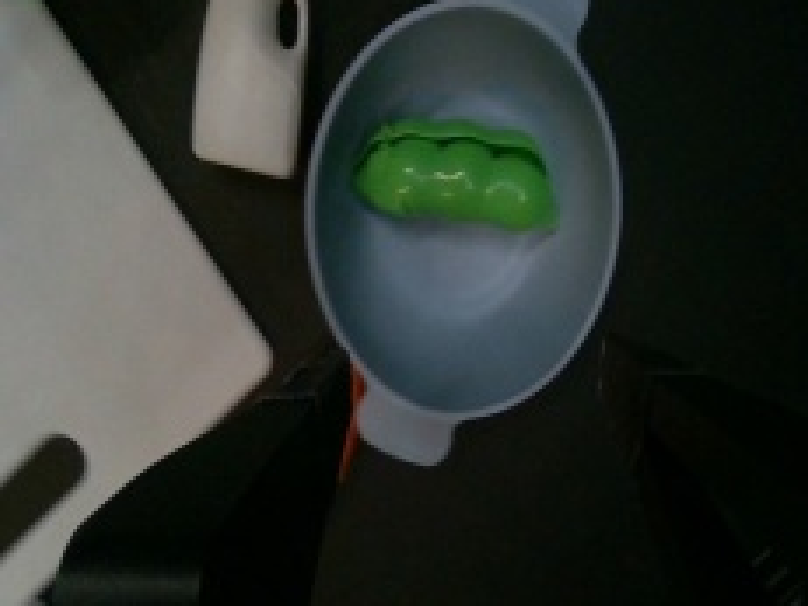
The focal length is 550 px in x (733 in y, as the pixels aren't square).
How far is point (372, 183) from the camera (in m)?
0.231
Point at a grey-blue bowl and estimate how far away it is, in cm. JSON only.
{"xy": [561, 317], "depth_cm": 24.9}
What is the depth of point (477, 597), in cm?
30.8
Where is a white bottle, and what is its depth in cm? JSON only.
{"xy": [260, 50], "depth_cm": 21.7}
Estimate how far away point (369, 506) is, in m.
0.290
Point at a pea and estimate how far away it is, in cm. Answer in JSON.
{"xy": [456, 176], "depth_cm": 22.9}
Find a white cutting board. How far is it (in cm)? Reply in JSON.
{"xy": [92, 260], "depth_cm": 25.1}
